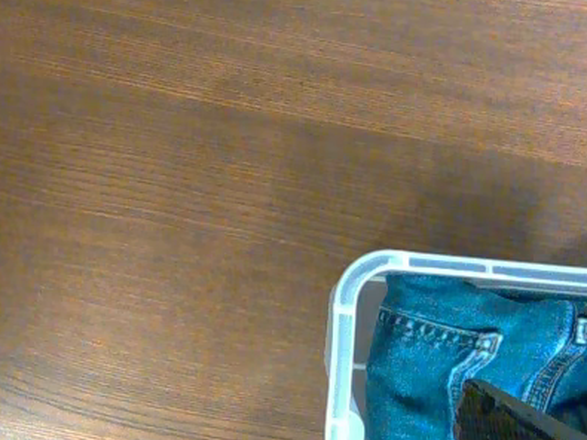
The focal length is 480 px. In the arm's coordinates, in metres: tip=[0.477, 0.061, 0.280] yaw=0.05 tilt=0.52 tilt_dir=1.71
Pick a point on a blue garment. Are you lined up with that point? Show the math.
Blue garment: at (566, 353)
Going straight down, the gripper lands at: (242, 303)
Error right in the image ≈ 0.179 m
Error up in the image ≈ -0.017 m
Image right, in the arm's axes = (cos(yaw), sin(yaw)) = (cos(0.05), sin(0.05)) = (0.999, 0.050)
Image up, in the arm's axes = (-sin(yaw), cos(yaw)) = (-0.050, 0.999)
Move = error right · image right + error up · image up = 0.179 · (0.999, 0.050) + (-0.017) · (-0.050, 0.999) = (0.180, -0.008) m
Target = tip + move = (0.477, 0.061) + (0.180, -0.008) = (0.657, 0.053) m
Length of the move = √(0.180² + (-0.008)²) = 0.180 m
Lined up (within 0.02 m)? 0.180 ≥ 0.02, so no
